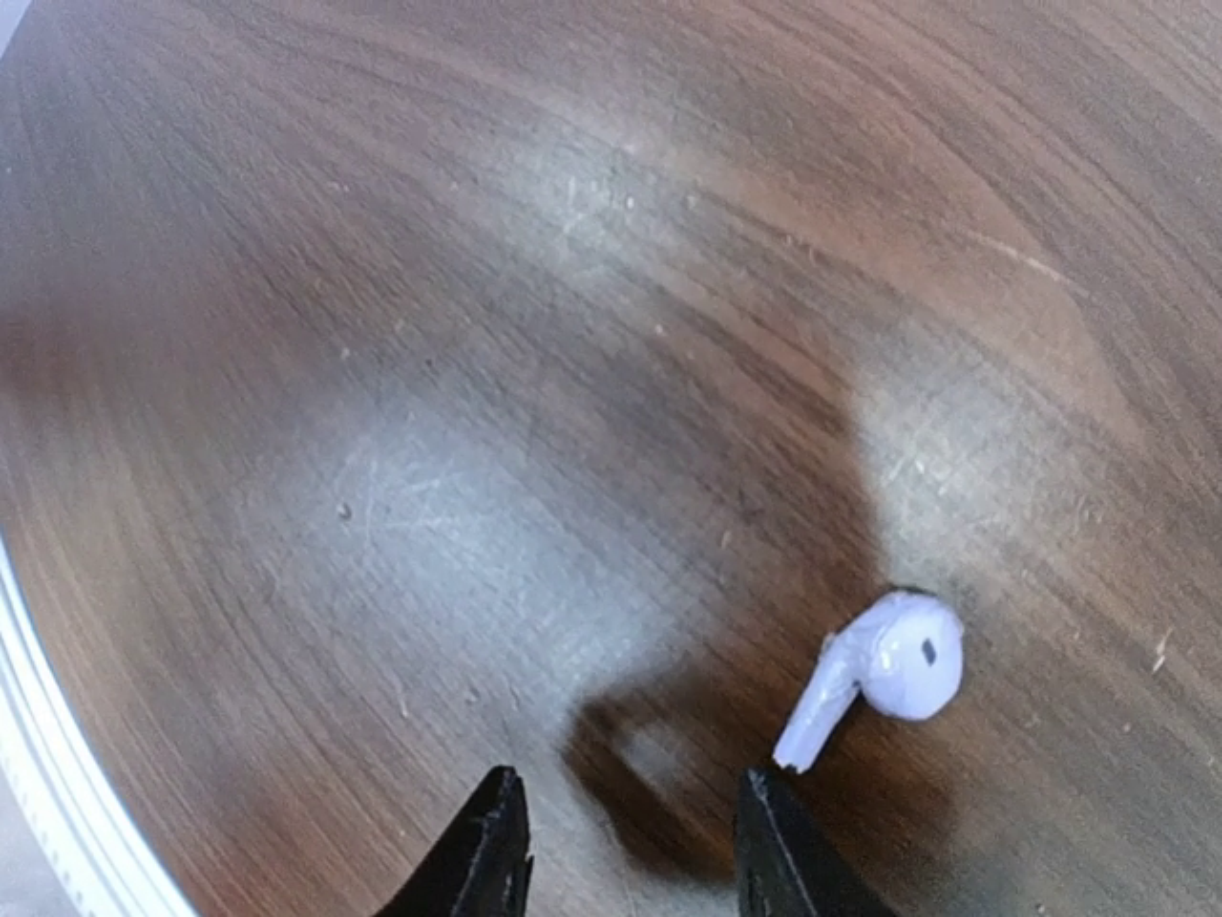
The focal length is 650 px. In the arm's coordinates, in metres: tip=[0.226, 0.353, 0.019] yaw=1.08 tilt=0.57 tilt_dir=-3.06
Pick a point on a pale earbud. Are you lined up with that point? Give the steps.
Pale earbud: pixel (883, 673)
Going straight down, the gripper lands at: (645, 782)
Error right in the picture: about 0.037 m
Error up in the picture: about 0.022 m
Picture right, in the arm's axes = (cos(yaw), sin(yaw)) = (cos(1.08), sin(1.08)) = (0.471, 0.882)
Picture up, in the arm's axes = (-sin(yaw), cos(yaw)) = (-0.882, 0.471)
Move = error right * picture right + error up * picture up = 0.037 * (0.471, 0.882) + 0.022 * (-0.882, 0.471) = (-0.002, 0.043) m
New position = tip + move = (0.226, 0.353) + (-0.002, 0.043) = (0.224, 0.396) m
Distance to move = sqrt((-0.002)^2 + 0.043^2) = 0.043 m
Lined up (within 0.02 m)? 0.043 >= 0.02, so no
